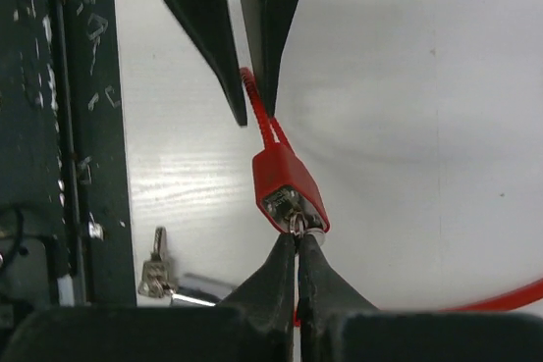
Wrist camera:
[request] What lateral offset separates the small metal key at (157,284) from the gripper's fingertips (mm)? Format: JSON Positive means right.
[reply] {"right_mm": -98}
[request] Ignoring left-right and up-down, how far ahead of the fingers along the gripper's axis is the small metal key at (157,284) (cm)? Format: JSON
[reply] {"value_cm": 4.2}
